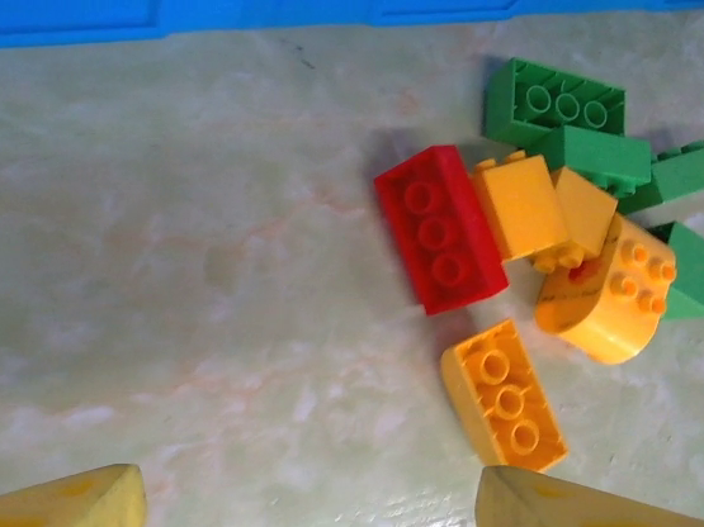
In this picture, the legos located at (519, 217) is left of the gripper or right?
right
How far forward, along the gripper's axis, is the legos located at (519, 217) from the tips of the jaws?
129 millimetres
